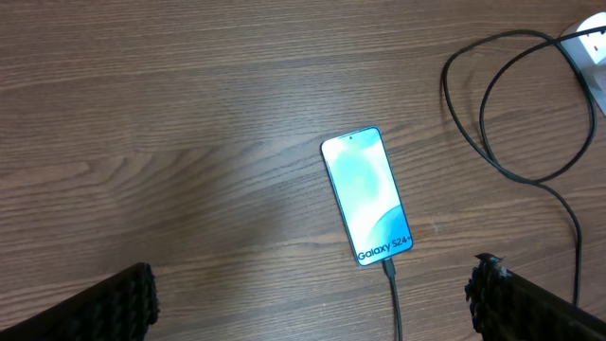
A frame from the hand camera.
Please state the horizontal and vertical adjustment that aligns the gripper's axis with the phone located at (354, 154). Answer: Shift 61 mm right and 73 mm down.
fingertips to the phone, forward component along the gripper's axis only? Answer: The phone: 269 mm.
